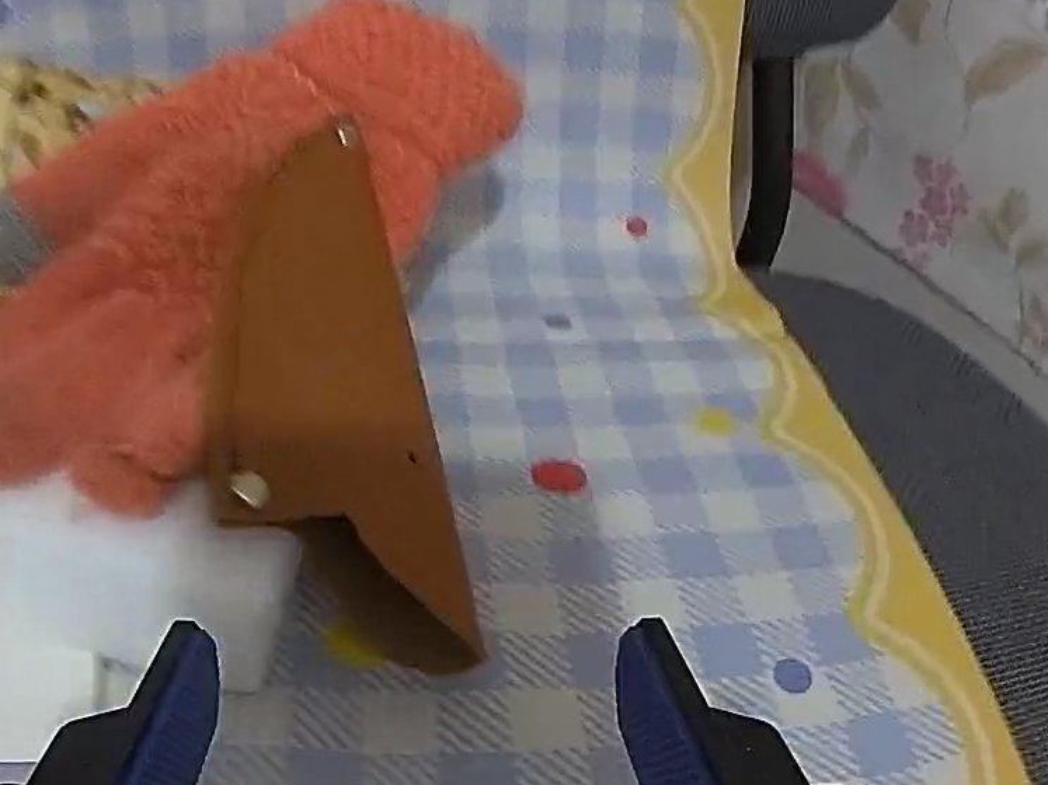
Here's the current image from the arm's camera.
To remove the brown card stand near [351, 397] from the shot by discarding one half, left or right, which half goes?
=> left
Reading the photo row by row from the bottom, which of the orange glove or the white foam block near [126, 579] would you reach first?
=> the white foam block
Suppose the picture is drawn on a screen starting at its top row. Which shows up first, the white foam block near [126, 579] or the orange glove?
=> the orange glove
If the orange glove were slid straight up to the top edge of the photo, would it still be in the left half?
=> yes
